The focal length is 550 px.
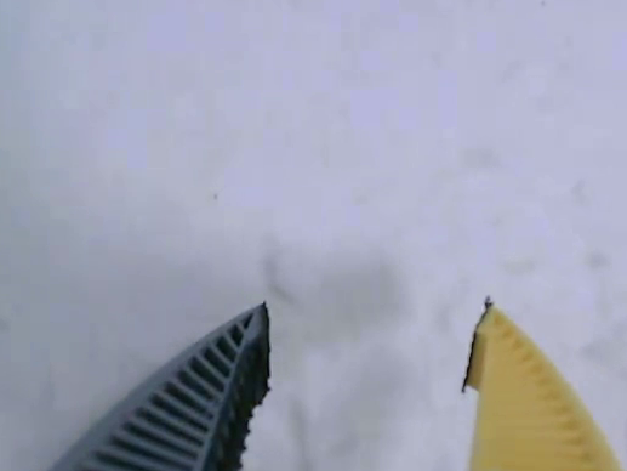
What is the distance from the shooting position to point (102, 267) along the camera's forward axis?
14.2cm

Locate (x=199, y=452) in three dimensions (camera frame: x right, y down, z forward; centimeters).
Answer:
(-1.8, 3.3, 8.5)

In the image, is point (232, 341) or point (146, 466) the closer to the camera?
point (146, 466)

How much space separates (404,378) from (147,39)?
4.50 inches

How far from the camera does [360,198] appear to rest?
0.15 m

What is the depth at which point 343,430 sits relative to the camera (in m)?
0.14

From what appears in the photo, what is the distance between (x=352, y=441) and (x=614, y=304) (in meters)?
0.08

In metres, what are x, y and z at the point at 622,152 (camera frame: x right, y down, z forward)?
(0.084, -0.023, 0.152)

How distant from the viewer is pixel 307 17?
0.500 ft

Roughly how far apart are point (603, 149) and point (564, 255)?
31mm

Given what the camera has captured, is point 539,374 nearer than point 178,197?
Yes

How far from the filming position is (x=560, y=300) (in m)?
0.15

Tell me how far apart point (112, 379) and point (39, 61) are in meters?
0.09

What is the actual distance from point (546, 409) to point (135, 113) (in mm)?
120

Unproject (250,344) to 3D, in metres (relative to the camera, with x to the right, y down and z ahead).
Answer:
(-0.013, 0.022, 0.111)

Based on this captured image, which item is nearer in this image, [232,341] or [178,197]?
[232,341]

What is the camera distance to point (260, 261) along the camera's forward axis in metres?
0.14

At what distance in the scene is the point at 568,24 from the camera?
6.11 inches

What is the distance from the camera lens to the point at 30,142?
0.476ft

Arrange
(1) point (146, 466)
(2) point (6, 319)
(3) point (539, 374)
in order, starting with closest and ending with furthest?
(1) point (146, 466) → (3) point (539, 374) → (2) point (6, 319)

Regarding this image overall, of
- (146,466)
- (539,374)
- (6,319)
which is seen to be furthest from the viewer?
(6,319)

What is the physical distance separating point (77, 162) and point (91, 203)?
0.01 meters

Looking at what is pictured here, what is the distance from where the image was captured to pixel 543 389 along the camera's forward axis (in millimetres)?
99
